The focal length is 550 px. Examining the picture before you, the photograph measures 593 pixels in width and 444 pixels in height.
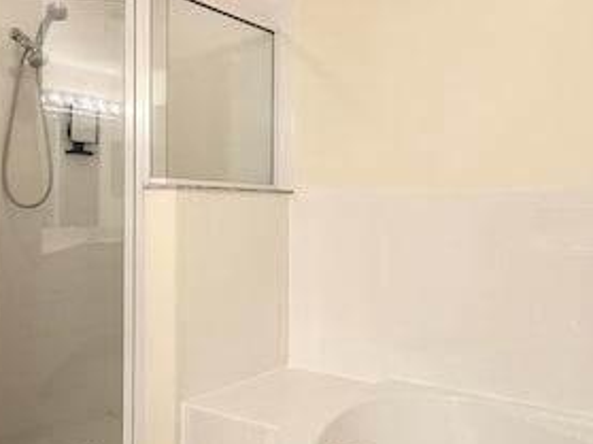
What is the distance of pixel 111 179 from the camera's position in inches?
75.0

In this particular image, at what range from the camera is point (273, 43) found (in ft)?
7.34

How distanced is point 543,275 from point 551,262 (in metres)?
0.05

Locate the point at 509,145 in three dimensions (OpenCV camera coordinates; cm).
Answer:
(67, -24, 172)

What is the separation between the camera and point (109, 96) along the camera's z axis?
192 cm

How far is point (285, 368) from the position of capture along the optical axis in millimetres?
2186

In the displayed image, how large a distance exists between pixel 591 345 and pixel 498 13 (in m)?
1.05

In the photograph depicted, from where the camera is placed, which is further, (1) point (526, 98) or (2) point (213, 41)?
(2) point (213, 41)

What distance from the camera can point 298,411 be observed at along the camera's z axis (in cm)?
169

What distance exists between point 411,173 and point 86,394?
1.36 m

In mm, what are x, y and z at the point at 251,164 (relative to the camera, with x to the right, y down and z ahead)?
(-177, -231, 2214)

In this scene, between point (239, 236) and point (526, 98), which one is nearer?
point (526, 98)

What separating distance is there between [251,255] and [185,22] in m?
0.89

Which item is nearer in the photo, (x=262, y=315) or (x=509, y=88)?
(x=509, y=88)

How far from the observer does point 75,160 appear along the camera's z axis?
1935 mm

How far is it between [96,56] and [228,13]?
0.53m

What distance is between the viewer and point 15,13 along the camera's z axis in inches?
73.3

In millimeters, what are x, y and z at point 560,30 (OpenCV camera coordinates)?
(788, -572, 1623)

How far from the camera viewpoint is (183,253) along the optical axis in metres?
1.82

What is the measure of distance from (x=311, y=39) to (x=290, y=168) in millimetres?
512

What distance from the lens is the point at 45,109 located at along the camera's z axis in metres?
1.93
